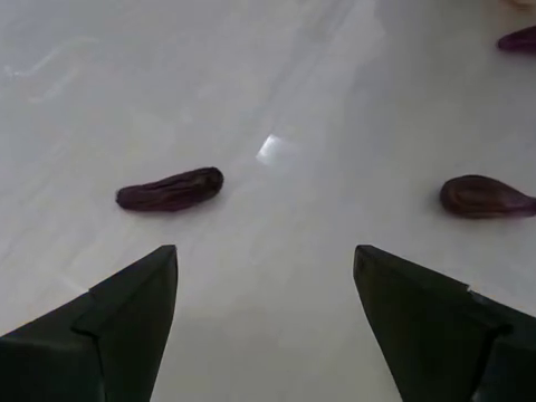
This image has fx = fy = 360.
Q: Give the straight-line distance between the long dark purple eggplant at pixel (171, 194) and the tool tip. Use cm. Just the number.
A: 9.6
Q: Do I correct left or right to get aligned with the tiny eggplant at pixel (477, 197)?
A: right
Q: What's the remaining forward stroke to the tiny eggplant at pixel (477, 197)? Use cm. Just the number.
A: 9.7
